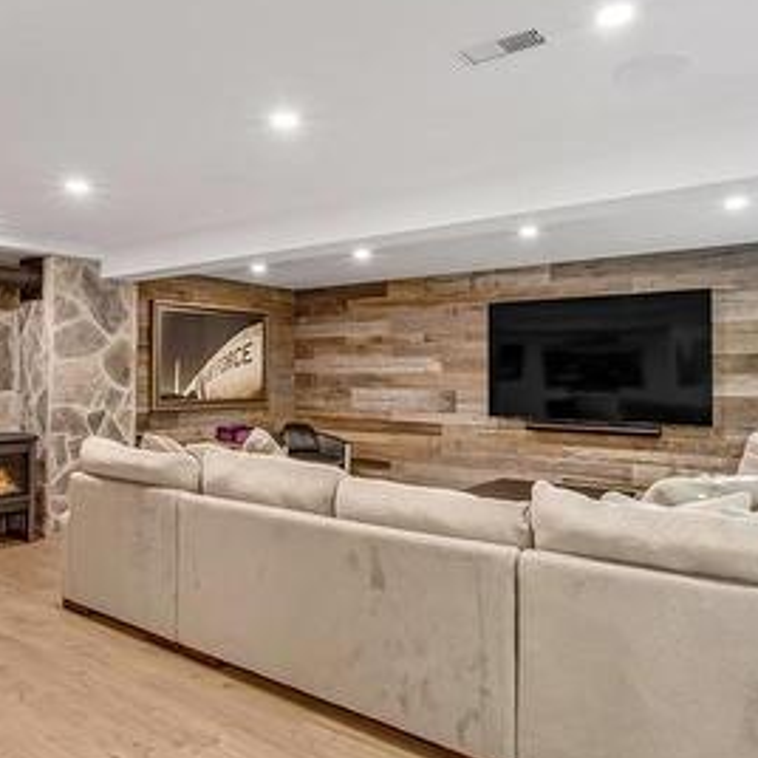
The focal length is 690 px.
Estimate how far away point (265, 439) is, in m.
4.38
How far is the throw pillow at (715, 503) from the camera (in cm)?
218.8
